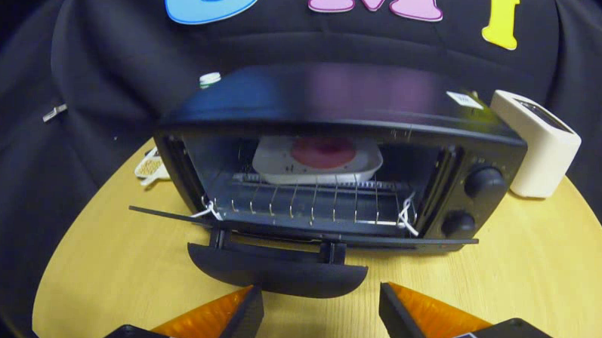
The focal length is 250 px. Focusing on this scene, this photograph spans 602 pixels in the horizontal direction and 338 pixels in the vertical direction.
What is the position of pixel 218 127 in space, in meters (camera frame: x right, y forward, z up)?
(-0.060, 0.173, 0.035)

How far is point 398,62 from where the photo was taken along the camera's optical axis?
1.957 feet

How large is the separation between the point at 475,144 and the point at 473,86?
26.58 inches

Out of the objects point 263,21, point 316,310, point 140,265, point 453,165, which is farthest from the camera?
point 263,21

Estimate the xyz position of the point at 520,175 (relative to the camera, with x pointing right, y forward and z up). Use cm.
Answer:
(37.0, 29.8, -0.2)

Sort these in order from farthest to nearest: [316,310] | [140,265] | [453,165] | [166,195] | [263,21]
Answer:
1. [263,21]
2. [166,195]
3. [140,265]
4. [316,310]
5. [453,165]

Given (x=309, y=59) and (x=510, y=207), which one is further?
(x=309, y=59)

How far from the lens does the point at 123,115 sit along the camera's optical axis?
66.9cm

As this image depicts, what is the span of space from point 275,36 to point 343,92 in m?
0.516

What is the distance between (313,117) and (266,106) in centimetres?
4.6

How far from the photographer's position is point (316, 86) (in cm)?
22.7

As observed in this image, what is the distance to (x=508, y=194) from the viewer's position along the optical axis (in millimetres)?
316

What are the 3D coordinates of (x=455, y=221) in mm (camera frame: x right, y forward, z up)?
(142, 190, -53)

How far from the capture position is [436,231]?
8.29 inches

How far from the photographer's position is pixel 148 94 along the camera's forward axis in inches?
26.38

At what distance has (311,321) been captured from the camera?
210 mm

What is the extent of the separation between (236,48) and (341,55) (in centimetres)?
29.4

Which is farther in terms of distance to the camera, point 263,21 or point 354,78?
point 263,21

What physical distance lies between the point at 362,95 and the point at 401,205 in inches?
5.62

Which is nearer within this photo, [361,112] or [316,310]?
[361,112]

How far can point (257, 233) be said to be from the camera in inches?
9.72

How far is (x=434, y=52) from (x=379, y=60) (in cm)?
17.1

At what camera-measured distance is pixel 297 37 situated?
58.1 cm
